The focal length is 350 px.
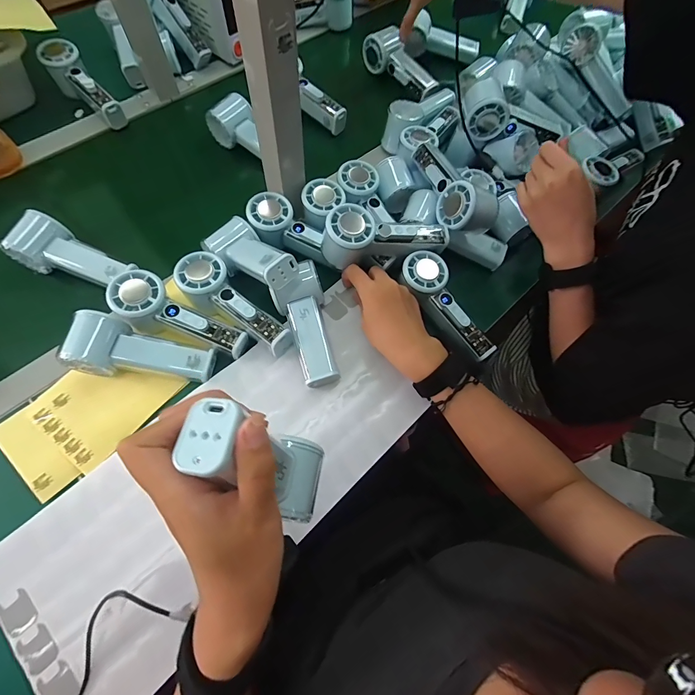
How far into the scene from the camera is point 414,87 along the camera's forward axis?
2.035 feet

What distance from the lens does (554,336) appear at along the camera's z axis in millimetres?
462

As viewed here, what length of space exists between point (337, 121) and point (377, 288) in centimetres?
35.2

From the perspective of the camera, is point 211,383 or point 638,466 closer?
point 211,383

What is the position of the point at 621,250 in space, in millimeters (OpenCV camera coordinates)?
(416, -148, 534)

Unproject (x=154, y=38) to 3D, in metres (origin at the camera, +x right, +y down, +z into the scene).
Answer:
(-0.289, -0.463, 0.526)

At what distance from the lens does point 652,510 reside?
108.0 centimetres

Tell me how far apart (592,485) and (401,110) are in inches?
21.31

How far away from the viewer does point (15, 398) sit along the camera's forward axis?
0.42m

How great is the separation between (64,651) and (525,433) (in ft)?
1.54

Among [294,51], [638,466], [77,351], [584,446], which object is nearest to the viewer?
[294,51]

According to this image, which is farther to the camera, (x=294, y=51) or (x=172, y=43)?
(x=172, y=43)

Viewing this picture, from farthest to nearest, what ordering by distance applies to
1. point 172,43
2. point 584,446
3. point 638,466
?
1. point 638,466
2. point 584,446
3. point 172,43

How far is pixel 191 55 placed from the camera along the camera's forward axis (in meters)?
0.60

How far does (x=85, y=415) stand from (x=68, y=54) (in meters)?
0.56

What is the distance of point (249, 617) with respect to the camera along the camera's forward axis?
192 millimetres

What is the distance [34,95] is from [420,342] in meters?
0.73

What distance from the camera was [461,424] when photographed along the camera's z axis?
383 millimetres

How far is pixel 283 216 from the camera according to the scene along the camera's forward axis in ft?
1.47

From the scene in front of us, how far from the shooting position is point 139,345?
389 millimetres

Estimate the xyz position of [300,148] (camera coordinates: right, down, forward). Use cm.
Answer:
(-5.6, -23.8, 42.0)

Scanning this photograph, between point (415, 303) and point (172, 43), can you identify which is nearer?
point (415, 303)

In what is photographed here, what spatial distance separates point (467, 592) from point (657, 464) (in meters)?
1.30
